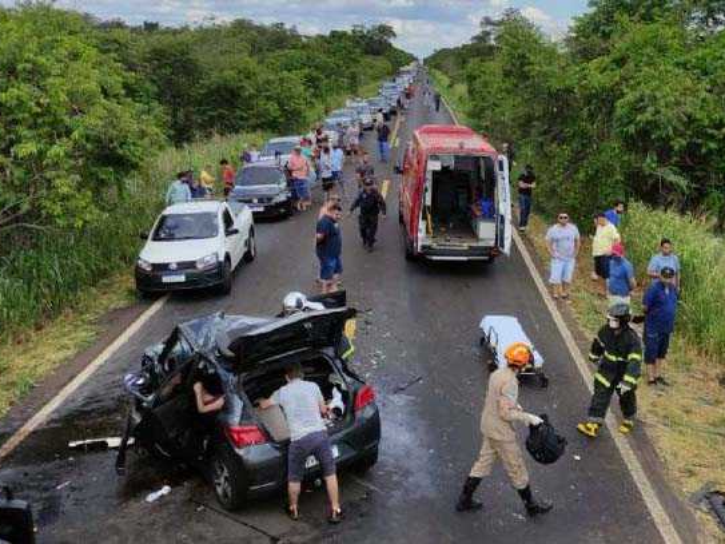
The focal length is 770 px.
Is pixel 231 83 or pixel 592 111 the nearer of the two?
pixel 592 111

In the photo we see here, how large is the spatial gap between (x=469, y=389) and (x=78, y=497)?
15.1 feet

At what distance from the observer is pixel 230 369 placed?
7073 millimetres

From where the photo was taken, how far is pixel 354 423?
7.17 m

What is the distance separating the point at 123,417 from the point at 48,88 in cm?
674

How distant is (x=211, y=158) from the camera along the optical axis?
28.3m

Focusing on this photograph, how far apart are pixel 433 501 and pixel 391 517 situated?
0.47m

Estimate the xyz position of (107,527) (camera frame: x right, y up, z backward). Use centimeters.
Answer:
(-220, -222, -692)

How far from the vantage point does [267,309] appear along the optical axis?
13.1 meters

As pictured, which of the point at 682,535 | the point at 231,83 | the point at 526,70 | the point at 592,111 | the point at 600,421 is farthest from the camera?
the point at 231,83

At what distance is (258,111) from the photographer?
41.0 meters

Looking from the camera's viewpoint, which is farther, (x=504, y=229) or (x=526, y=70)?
(x=526, y=70)

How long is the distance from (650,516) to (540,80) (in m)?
17.0

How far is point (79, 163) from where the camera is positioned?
1445 cm

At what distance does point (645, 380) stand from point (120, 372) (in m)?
6.94

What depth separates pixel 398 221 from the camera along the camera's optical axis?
20259mm

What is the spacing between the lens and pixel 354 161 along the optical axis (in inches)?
1280

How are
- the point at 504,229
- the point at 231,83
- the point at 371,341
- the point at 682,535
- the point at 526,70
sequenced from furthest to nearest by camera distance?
the point at 231,83 > the point at 526,70 > the point at 504,229 > the point at 371,341 > the point at 682,535

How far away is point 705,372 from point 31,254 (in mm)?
10926

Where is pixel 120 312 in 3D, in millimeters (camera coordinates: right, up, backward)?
(-4010, -669, -13276)

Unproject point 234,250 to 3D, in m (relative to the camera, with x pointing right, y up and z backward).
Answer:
(-2.42, 0.41, -14.94)

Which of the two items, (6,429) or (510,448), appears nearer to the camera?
(510,448)

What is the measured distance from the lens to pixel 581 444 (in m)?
8.26
